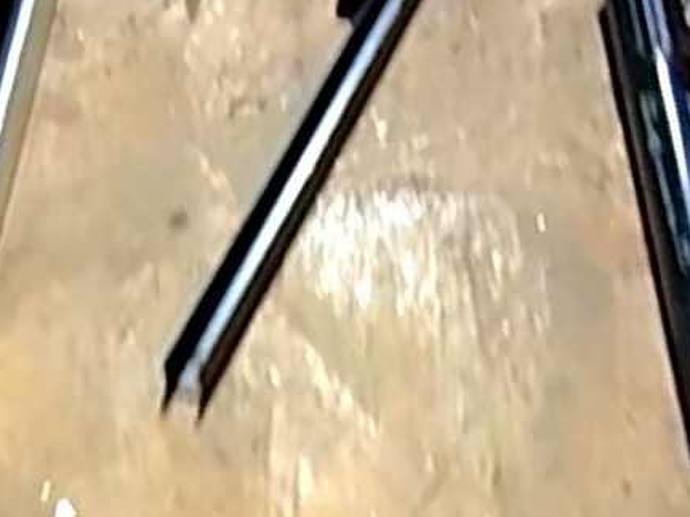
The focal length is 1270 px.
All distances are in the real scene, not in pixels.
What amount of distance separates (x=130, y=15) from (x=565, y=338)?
153 mm

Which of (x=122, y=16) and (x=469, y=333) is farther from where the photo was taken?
(x=122, y=16)

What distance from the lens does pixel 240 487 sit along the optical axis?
27.8 centimetres

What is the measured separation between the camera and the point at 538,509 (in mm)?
275

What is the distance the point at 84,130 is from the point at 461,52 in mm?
104

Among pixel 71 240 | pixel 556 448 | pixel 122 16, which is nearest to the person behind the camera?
pixel 556 448

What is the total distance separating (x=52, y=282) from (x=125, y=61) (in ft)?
0.231

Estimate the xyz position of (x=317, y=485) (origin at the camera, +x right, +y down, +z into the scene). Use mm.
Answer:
(-6, 49, 278)

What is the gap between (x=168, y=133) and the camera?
33.3 centimetres

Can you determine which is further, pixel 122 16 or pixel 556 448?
pixel 122 16

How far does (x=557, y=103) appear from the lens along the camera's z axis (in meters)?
0.337

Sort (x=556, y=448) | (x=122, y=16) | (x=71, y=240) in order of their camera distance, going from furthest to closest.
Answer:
(x=122, y=16) > (x=71, y=240) > (x=556, y=448)

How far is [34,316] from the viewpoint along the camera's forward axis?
0.303 meters

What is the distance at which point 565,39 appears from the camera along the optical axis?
13.85 inches

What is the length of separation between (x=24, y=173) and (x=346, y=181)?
81 mm

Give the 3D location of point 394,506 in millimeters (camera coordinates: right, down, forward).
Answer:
(11, 53, 273)

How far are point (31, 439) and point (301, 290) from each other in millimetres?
69

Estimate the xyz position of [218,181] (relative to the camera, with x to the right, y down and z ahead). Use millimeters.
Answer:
(-32, -19, 323)

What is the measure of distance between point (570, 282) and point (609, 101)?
6.0 centimetres

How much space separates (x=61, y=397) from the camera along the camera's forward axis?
291mm

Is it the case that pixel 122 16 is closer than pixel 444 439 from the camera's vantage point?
No

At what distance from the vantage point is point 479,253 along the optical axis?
31.0 centimetres

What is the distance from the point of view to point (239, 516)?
27.5 cm
